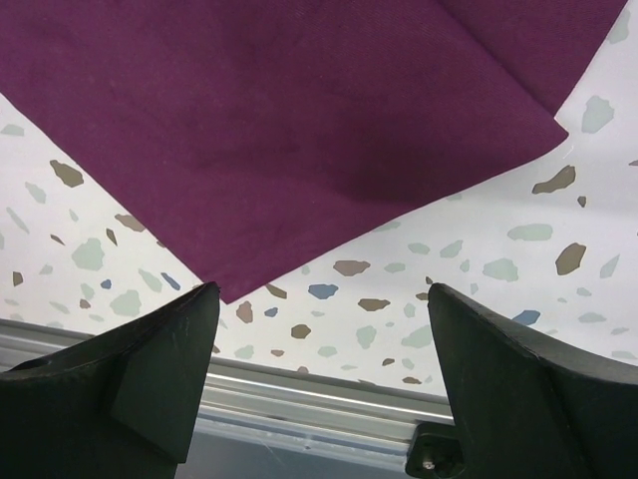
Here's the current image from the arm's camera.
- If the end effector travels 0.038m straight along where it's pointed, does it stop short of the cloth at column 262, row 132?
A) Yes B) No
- A
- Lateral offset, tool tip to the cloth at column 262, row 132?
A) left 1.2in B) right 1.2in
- A
